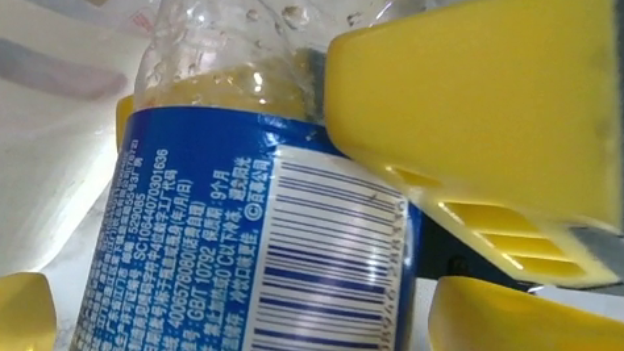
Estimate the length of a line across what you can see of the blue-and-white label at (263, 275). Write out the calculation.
Actual span ≈ 4.9 cm
Edges: (97, 245), (410, 303)
Span in pixels = sqrt((410 - 97)^2 + (303 - 245)^2) = 318 px
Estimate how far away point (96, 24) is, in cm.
29.5
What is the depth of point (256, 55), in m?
0.080
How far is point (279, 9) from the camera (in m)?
0.086
